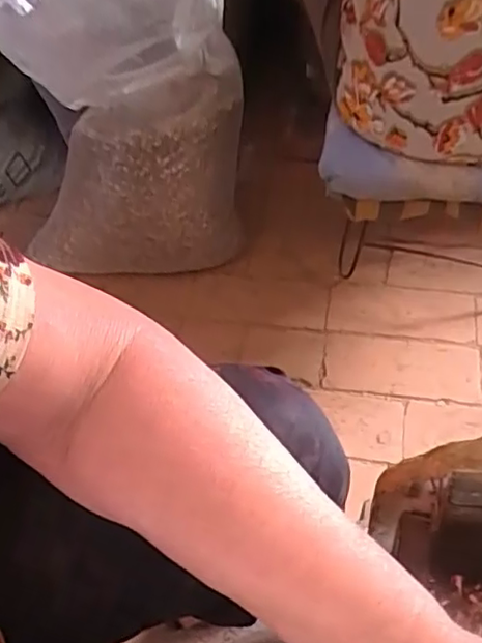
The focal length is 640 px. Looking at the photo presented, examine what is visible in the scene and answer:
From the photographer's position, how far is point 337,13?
34.86 inches

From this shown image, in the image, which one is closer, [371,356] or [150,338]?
[150,338]

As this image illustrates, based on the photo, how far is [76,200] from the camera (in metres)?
1.04

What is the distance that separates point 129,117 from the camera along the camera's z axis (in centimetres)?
94.1

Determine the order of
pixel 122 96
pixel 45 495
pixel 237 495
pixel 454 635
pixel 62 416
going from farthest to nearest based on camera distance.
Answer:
pixel 122 96
pixel 45 495
pixel 62 416
pixel 237 495
pixel 454 635

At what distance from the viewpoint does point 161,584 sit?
366mm

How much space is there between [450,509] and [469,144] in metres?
0.64

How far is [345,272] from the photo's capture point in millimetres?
1123

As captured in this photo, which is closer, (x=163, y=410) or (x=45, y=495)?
(x=163, y=410)

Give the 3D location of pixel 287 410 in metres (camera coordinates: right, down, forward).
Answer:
(0.028, 0.054, 0.376)

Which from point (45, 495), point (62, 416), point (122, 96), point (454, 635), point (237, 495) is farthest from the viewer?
point (122, 96)

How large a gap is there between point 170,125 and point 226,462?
2.384 ft

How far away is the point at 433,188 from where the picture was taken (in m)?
0.88

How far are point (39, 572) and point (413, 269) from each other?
0.90 m

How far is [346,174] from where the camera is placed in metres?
0.90

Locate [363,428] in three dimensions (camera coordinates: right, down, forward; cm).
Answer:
(18.3, 16.1, 94.8)

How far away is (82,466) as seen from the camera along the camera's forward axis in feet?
1.05

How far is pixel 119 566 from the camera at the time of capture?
0.36 metres

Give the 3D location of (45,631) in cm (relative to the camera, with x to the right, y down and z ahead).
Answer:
(-12.8, 20.2, 39.9)

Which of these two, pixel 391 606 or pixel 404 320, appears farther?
pixel 404 320

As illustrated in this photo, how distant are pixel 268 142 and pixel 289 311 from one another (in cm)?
40.7

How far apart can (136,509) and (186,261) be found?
32.64 inches

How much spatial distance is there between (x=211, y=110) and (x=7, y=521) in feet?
2.43
